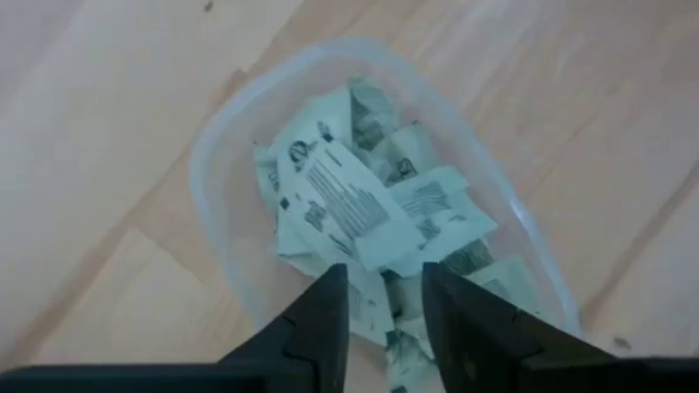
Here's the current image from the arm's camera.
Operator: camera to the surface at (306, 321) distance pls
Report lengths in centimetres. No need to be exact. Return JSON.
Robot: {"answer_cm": 7}
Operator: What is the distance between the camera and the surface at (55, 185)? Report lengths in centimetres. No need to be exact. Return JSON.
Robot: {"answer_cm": 19}
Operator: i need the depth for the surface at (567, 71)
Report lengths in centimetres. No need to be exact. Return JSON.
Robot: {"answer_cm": 18}
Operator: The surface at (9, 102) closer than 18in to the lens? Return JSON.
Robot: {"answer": true}
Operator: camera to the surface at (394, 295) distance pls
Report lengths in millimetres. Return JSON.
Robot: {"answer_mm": 141}
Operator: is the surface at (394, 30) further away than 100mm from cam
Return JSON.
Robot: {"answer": true}
